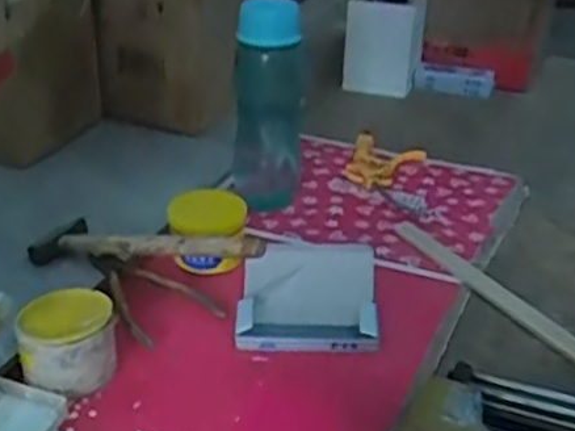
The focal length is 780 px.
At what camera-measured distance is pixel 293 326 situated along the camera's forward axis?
73.1cm

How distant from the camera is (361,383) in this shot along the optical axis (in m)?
0.66

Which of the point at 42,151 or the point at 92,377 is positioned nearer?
the point at 92,377

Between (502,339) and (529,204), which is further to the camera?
(529,204)

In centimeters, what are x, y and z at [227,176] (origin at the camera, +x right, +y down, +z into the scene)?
(-7.8, -5.1, 102.5)

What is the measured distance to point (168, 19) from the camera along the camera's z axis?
1.08m

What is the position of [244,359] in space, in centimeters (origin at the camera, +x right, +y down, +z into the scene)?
(-3.8, 12.7, 68.7)

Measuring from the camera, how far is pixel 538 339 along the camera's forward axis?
71.2 centimetres

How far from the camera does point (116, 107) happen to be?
1190 millimetres

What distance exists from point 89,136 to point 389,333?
57.7cm

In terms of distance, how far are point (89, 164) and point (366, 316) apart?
499 mm

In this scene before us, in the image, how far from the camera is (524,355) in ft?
2.27

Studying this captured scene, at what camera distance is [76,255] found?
799 millimetres

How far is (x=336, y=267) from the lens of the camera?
29.96 inches

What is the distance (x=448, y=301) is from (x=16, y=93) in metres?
0.58

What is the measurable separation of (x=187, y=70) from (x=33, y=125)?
0.776ft

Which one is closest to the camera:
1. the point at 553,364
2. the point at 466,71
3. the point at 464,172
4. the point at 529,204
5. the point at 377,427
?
the point at 377,427

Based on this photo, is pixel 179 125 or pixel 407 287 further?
pixel 179 125

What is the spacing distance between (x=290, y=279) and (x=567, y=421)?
0.28 metres

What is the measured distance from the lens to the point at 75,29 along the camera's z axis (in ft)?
3.32

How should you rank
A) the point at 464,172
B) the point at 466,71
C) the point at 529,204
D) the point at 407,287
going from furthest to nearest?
1. the point at 466,71
2. the point at 464,172
3. the point at 529,204
4. the point at 407,287

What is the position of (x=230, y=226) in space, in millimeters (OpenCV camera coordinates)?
(-60, 12, 824)

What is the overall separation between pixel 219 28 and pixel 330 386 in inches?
29.27
